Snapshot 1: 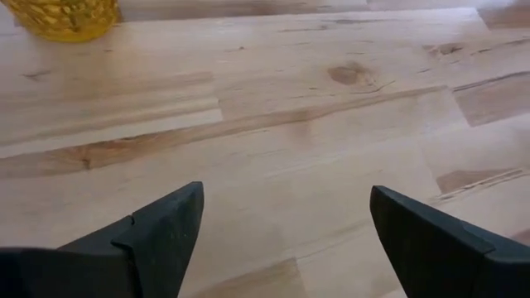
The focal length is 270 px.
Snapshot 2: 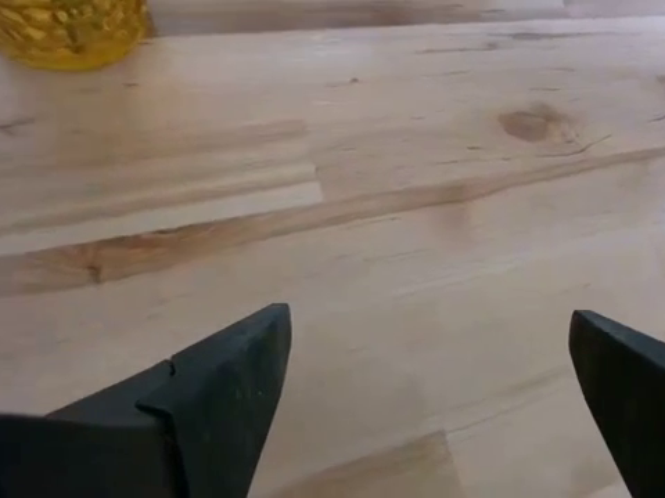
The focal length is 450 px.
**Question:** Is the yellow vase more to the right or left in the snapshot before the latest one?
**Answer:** left

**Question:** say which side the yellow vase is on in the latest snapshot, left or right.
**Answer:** left

